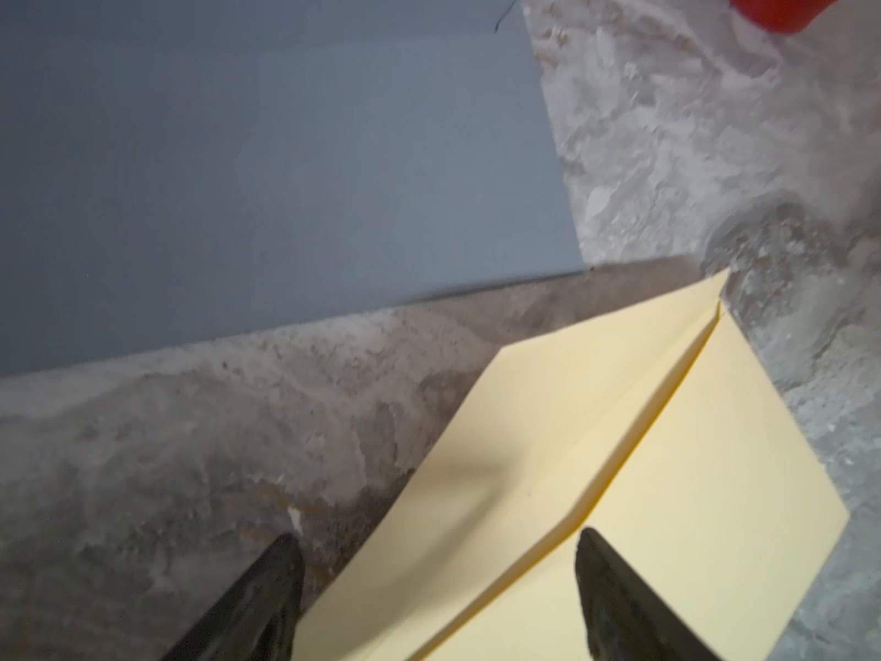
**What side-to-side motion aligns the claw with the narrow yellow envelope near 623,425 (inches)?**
2.7 in right.

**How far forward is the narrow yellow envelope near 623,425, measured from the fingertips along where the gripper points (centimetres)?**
4.8 cm.

